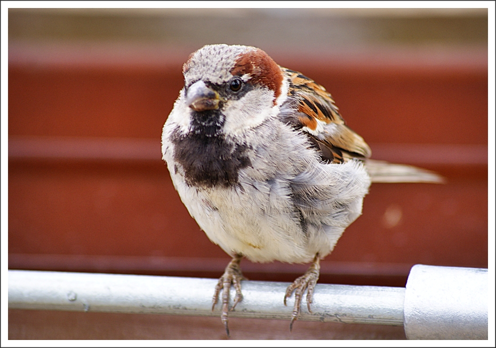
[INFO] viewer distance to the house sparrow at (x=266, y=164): 28.1 cm
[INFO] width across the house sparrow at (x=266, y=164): 6.9 cm
